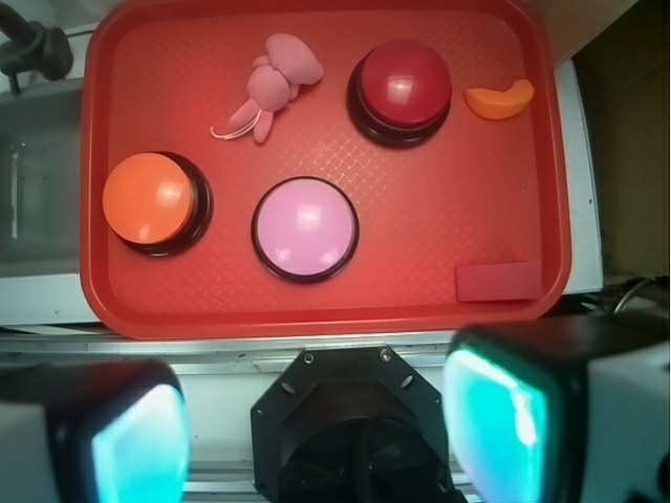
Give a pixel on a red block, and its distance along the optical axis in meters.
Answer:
(500, 282), 0.285 meters

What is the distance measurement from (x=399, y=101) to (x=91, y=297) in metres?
0.29

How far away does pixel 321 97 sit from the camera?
0.30 meters

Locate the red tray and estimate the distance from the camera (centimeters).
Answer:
[419, 274], 29.2 centimeters

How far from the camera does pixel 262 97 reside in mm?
274

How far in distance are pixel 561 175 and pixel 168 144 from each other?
1.123ft

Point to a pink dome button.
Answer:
(305, 226)

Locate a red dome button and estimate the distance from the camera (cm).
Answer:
[403, 85], 26.4 cm

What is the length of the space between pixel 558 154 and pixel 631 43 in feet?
0.36

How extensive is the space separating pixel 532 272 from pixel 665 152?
0.455ft

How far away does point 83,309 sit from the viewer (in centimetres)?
28.8

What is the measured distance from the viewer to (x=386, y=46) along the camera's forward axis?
271 millimetres

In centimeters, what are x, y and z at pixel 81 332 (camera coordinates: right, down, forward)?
(-20.6, 6.6, 28.8)

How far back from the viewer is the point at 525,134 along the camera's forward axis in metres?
0.30

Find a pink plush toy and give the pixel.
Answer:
(276,83)

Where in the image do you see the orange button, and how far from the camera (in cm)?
(149, 199), 25.7 cm

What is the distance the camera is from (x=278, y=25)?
0.31 m

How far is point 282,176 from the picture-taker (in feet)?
0.97

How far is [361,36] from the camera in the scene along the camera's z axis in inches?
12.05

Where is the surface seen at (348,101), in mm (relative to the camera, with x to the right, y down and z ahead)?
(26, -134, 296)
